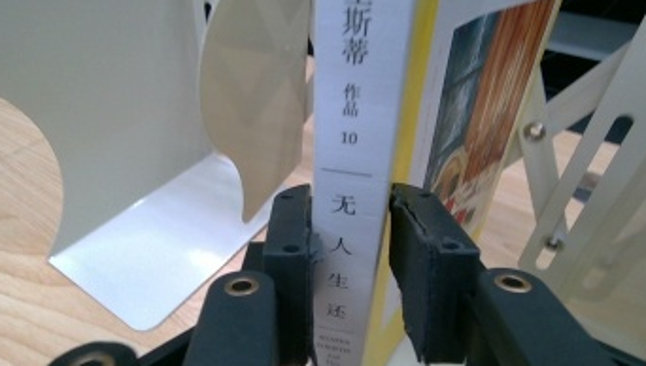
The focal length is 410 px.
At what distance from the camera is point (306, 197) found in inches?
3.81

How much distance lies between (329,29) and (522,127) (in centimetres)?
15.7

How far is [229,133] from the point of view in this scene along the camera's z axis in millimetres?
214

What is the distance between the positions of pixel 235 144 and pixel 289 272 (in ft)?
0.526

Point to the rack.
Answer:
(618, 151)

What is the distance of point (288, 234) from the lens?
79 millimetres

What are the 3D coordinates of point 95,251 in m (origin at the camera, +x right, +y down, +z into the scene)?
(-0.136, 0.041, 0.242)

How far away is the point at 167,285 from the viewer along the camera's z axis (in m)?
0.227

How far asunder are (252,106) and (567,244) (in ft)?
0.572

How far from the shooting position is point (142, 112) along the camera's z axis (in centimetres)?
25.5

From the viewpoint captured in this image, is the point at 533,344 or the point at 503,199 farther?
the point at 503,199

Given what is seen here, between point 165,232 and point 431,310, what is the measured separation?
21.9 centimetres

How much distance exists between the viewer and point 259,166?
255mm

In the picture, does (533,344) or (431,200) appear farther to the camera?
(431,200)

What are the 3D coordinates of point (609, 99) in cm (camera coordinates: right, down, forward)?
(11.1, -3.3, 16.0)

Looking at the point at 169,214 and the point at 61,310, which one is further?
the point at 169,214

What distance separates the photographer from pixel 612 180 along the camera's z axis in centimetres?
17.4

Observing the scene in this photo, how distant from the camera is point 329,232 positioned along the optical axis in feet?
0.278
